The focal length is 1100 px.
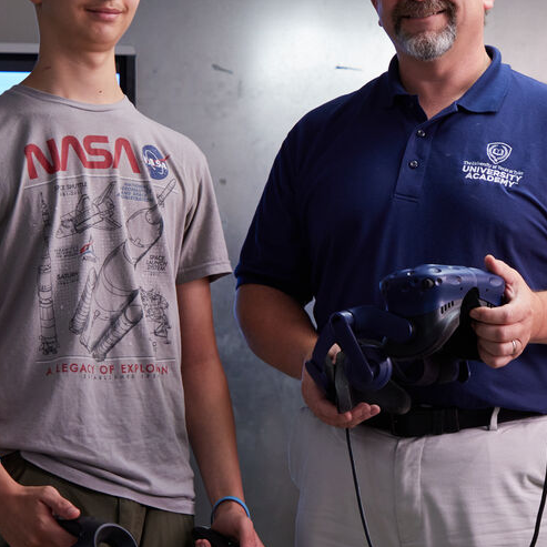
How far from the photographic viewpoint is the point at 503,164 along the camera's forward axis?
163cm

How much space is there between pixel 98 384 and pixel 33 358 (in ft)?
0.27

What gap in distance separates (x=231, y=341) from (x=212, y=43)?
91 centimetres

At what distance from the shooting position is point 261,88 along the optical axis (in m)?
3.38

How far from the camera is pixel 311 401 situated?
1.49m

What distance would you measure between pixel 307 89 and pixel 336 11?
10.5 inches

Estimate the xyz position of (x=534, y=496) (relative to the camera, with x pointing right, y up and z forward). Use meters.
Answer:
(0.37, -0.32, 1.57)

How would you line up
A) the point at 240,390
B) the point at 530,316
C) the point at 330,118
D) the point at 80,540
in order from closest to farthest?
the point at 80,540
the point at 530,316
the point at 330,118
the point at 240,390

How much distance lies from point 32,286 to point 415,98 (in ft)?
2.30

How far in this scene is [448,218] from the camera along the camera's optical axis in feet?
5.27

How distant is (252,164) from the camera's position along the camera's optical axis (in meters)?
3.38

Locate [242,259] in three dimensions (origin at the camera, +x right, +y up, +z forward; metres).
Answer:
(-0.05, 0.02, 1.87)

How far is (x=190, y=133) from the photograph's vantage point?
3373mm

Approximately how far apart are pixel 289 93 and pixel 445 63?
1713 mm

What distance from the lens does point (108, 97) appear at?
1.51 metres

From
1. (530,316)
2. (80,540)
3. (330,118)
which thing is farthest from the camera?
(330,118)

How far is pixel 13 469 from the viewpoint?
133 cm

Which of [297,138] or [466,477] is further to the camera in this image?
[297,138]

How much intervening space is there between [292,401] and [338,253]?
5.66 ft

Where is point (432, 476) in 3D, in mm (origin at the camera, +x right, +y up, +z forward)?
(222, -283, 1554)

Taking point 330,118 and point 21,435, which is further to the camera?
point 330,118

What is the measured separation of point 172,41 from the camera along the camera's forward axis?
11.0 ft

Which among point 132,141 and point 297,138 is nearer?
point 132,141
